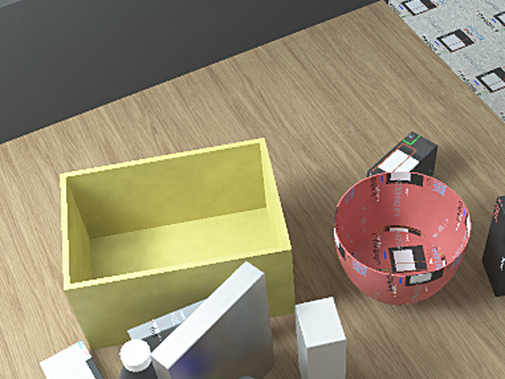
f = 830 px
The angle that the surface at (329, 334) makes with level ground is 1 degree.
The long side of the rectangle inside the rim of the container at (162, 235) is 247 mm.
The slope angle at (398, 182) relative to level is 87 degrees.
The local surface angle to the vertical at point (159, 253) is 90 degrees.
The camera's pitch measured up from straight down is 41 degrees.
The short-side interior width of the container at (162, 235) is 167 mm.
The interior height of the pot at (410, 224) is 92 mm.
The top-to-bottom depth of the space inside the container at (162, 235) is 127 mm.
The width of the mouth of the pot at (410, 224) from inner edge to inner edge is 159 mm.
